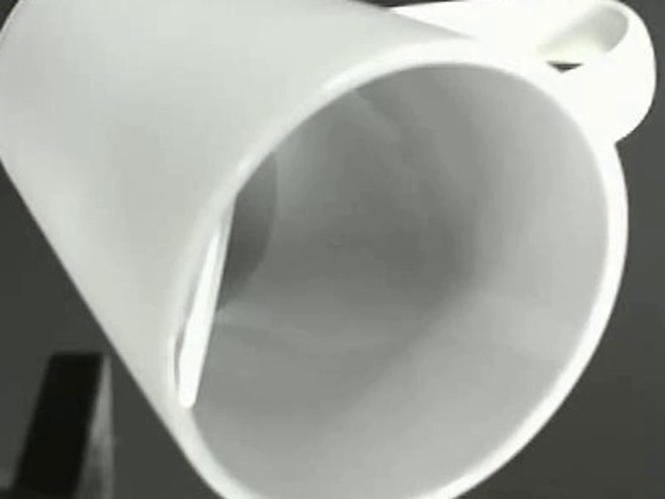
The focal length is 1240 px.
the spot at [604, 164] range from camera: 207 mm
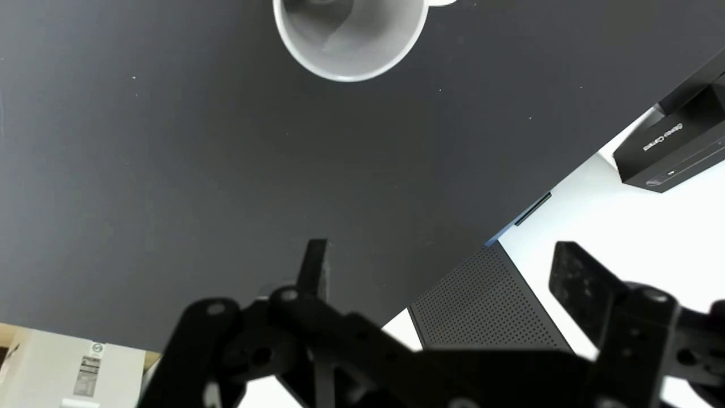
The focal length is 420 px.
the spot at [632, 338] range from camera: 91 mm
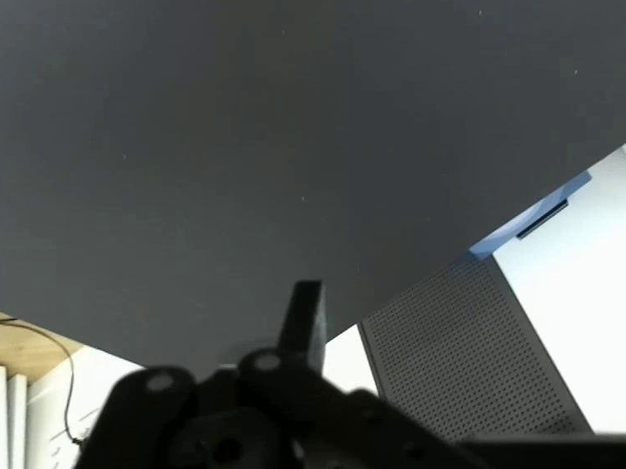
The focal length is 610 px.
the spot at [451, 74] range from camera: 515 mm
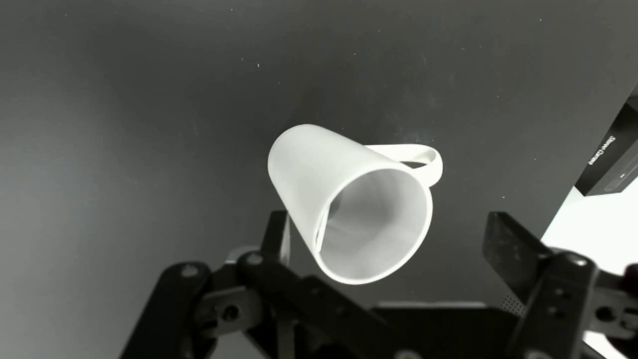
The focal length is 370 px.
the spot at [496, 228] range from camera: 150 mm
